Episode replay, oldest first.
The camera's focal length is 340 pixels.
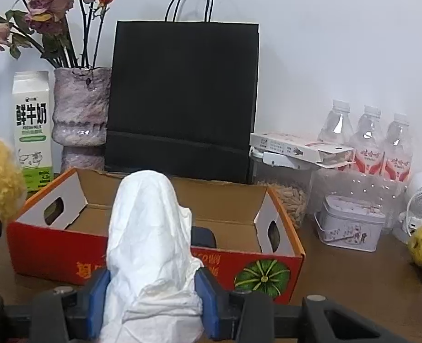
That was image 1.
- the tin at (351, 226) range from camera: 19.9 inches
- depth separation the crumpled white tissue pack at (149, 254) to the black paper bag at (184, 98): 16.2 inches
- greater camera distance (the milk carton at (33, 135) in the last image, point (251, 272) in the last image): the milk carton at (33, 135) in the last image
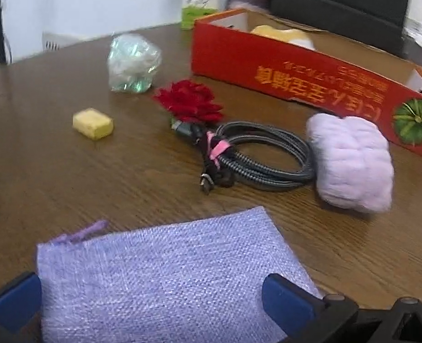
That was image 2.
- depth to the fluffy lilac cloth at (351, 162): 8.5 inches
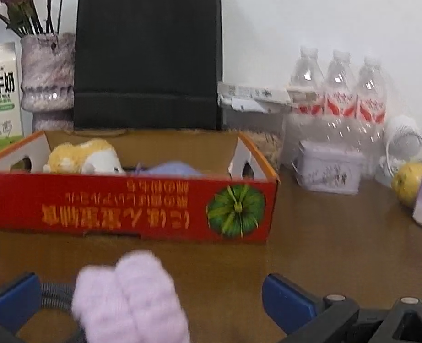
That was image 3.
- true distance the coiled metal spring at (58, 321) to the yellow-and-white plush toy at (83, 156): 11.3 inches
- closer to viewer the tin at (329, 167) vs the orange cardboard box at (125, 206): the orange cardboard box
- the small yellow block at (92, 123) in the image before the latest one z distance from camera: 10.6 inches
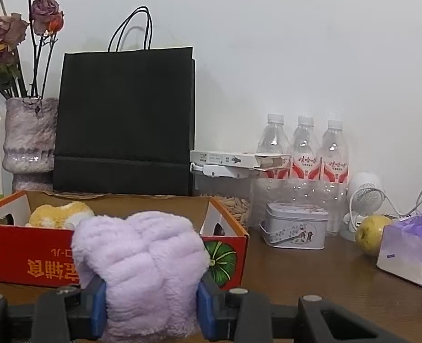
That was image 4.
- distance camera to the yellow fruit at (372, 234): 19.7 inches
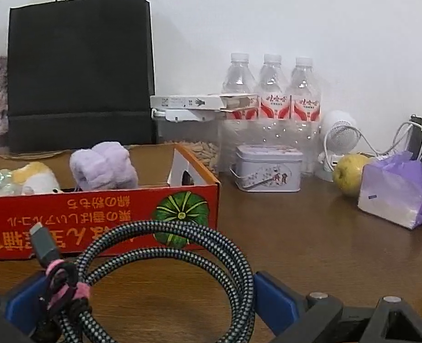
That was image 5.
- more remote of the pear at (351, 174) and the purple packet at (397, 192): the pear
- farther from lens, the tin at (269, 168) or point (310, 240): the tin at (269, 168)
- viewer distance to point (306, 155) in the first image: 19.6 inches
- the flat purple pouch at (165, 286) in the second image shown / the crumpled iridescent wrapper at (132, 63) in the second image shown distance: 9.7 inches
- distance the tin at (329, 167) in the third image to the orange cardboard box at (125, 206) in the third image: 12.8 inches
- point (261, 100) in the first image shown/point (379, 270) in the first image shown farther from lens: point (261, 100) in the first image shown
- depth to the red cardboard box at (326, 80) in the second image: 14.4 inches
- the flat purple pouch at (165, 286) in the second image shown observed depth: 6.4 inches
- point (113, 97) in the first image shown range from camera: 22.3 inches
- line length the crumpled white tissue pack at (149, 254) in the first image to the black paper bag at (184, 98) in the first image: 17.3 inches
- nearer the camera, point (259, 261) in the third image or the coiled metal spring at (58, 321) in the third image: the coiled metal spring at (58, 321) in the third image
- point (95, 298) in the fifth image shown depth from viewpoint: 9.9 inches
